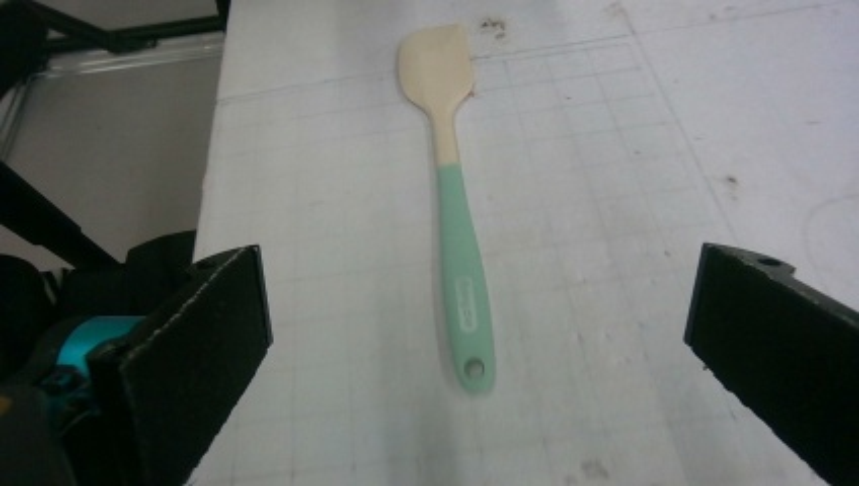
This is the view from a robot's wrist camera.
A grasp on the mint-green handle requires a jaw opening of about 0.7 inches.
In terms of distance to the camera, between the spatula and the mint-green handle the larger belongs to the spatula.
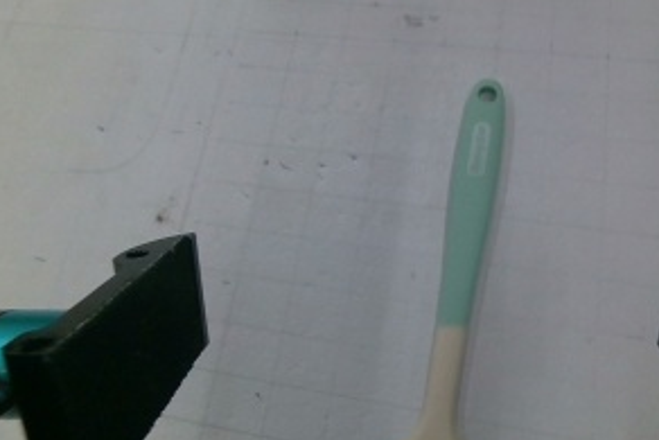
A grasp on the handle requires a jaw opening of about 0.7 inches.
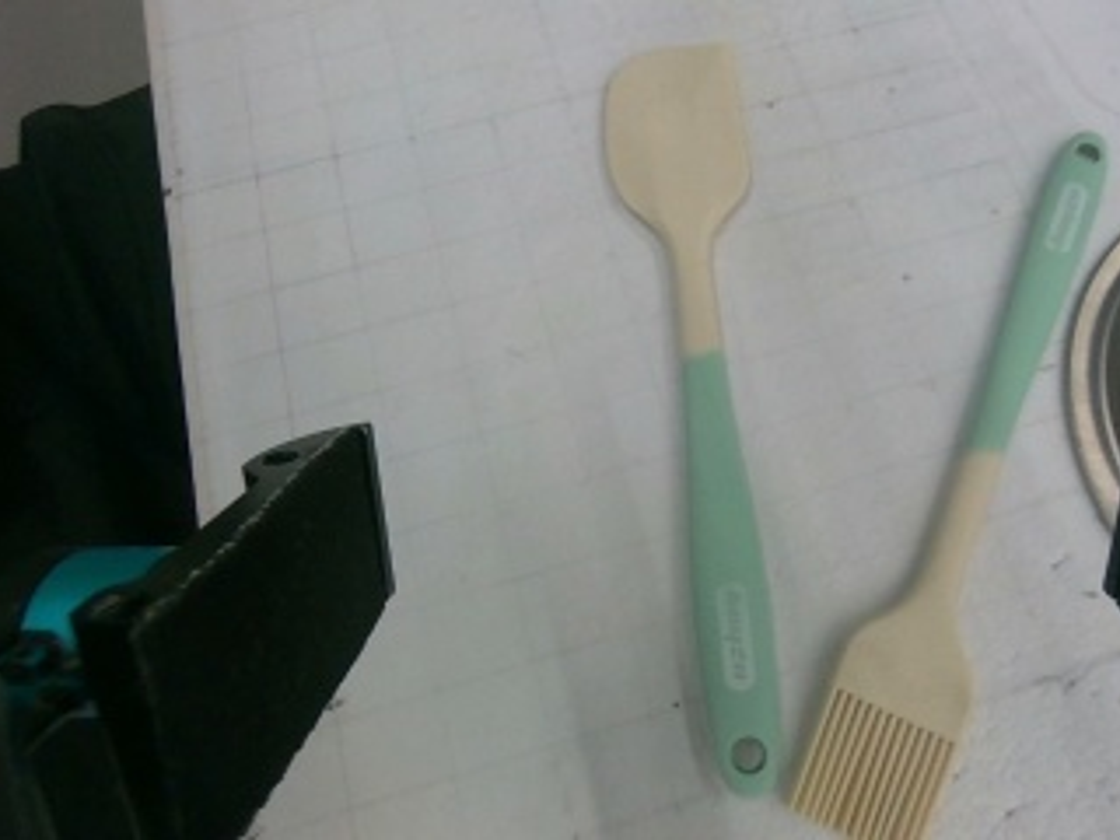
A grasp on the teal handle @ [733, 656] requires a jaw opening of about 0.7 inches.
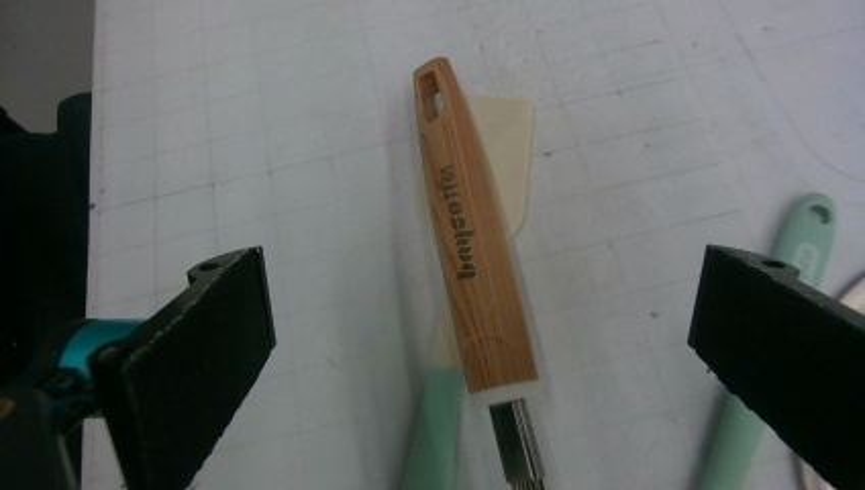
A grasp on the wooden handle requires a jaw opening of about 0.9 inches.
